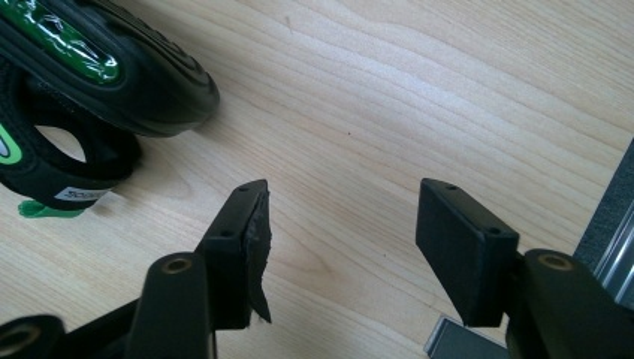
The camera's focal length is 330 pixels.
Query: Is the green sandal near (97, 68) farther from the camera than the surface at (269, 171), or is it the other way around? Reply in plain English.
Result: That would be the surface at (269, 171).
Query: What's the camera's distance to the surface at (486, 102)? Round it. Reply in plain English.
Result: Somewhere near 16 cm.
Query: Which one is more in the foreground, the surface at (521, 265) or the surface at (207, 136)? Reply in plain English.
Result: It's the surface at (521, 265).
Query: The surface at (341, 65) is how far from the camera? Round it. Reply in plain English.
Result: 16 cm, roughly.
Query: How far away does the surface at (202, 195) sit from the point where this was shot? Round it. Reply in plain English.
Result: Roughly 16 cm from the viewpoint.
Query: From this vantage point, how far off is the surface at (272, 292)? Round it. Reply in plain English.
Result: Estimated at 16 cm.
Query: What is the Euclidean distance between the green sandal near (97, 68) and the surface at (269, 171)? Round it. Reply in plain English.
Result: Roughly 8 cm in a straight line.
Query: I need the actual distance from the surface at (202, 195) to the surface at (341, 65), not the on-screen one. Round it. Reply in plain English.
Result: Roughly 10 cm.
